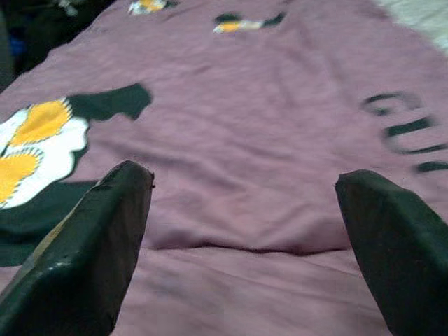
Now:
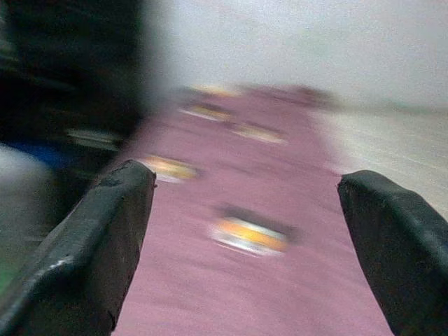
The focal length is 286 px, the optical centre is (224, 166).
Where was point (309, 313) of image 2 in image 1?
[299, 45]
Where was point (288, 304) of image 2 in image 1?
[277, 44]
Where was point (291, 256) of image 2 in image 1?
[282, 24]
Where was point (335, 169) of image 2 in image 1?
out of view
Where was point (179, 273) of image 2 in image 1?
[165, 46]
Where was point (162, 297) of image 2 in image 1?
[149, 59]
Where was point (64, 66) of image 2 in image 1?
out of view
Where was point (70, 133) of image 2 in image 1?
out of view
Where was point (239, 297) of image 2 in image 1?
[226, 48]
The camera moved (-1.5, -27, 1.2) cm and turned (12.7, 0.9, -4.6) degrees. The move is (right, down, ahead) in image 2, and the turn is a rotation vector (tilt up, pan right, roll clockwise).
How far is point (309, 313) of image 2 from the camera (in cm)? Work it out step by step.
In image 1: (299, 45)
Lens distortion: small
Without the rotation = (299, 45) rotated by (-12.7, -0.9, 4.6) degrees = (296, 120)
Shift in y = 120 − 313 = -193 px
Pixels from centre = 120 − 166 = -46 px
Depth = (focal length × move down − pixels from centre × move ahead) / shift = (286 × (-27) − (-46) × 1.2) / (-193) = (-7722 − (-55.2)) / (-193) = -7666.8 / (-193) = 39.7 cm
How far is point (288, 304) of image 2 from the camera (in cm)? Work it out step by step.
In image 1: (277, 44)
Lens distortion: small
Without the rotation = (277, 44) rotated by (-12.7, -0.9, 4.6) degrees = (276, 118)
Shift in y = 118 − 304 = -186 px
Pixels from centre = 118 − 166 = -48 px
Depth = (focal length × move down − pixels from centre × move ahead) / shift = (286 × (-27) − (-48) × 1.2) / (-186) = (-7722 − (-57.6)) / (-186) = -7664.4 / (-186) = 41.2 cm
